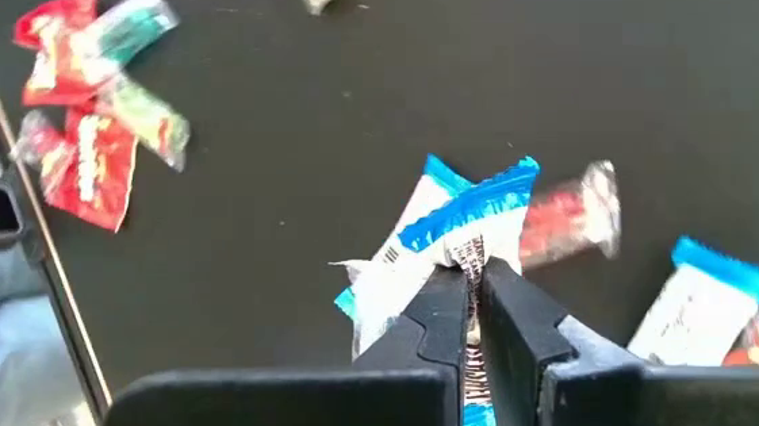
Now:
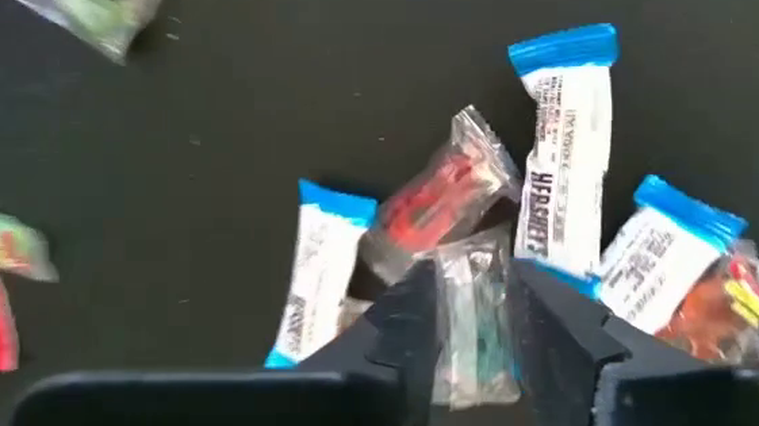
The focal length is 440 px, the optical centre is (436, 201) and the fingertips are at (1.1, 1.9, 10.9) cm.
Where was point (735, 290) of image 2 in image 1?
[758, 356]
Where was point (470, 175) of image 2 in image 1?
[580, 217]
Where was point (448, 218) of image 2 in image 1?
[544, 241]
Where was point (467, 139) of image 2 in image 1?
[593, 188]
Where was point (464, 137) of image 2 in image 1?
[592, 184]
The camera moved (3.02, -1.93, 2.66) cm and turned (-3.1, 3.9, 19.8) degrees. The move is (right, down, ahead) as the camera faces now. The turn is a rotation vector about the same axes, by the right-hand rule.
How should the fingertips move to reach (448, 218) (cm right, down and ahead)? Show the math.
In image 1: (544, 241)
Lens distortion: small
Without the rotation = (544, 241) rotated by (3.1, -3.9, -19.8) degrees = (516, 184)
Disparity in x = 516 - 448 = 68 px
Pixels from centre = 516 - 436 = 80 px
Depth = (focal length * move right - pixels from centre * move ahead) / disparity = (440 * 3.02 - 80 * 2.66) / 68 = (1328.8 - 212.8) / 68 = 1116 / 68 = 16.4 cm
Right of the camera = (x - centre x) * depth / focal length = (448 - 436) * 16.4 / 440 = 0.4 cm
Down from the camera = (y - centre y) * depth / focal length = (218 - 201) * 16.4 / 440 = 0.6 cm
Offset = (right, down, depth) - fingertips = (0.4, 0.6, 16.4) - (1.1, 1.9, 10.9) = (-0.7, -1.3, 5.5) cm
If I closed now, would that point be between the fingertips? no
